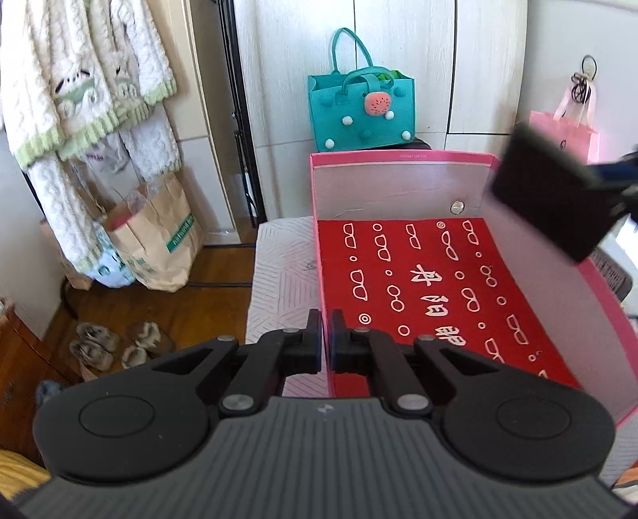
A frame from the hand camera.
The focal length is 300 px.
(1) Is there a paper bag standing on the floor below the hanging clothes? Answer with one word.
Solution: Yes
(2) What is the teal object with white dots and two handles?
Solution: A small handbag
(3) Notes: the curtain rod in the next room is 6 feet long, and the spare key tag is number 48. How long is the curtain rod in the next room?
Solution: 6 feet
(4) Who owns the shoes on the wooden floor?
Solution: The photo can't tell me who owns the shoes.
(5) The teal felt bag at (361,112): how much farther than point (577,276)? A rough figure will do.
Solution: 56 cm
(6) How far from the camera would you say point (508,280) is? A rough figure will do.
Solution: 25 cm
